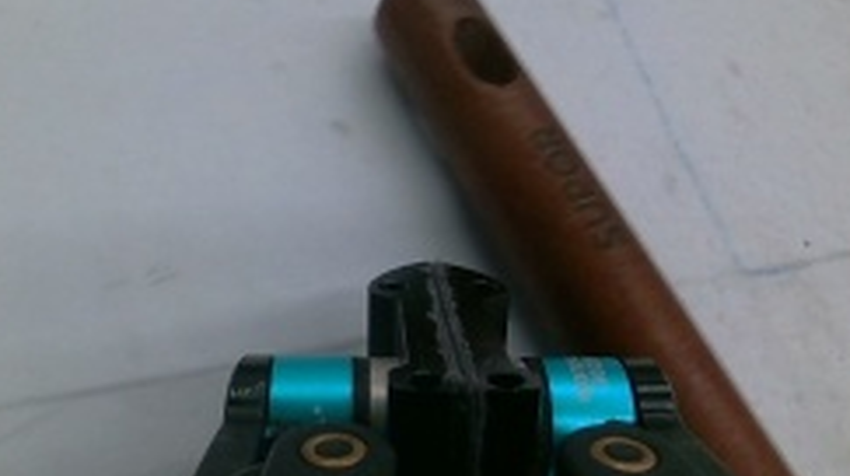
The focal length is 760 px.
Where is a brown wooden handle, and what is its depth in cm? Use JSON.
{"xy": [596, 288], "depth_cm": 9.5}
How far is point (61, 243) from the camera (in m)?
0.118
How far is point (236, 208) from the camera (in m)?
0.125
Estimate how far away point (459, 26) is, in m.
0.128
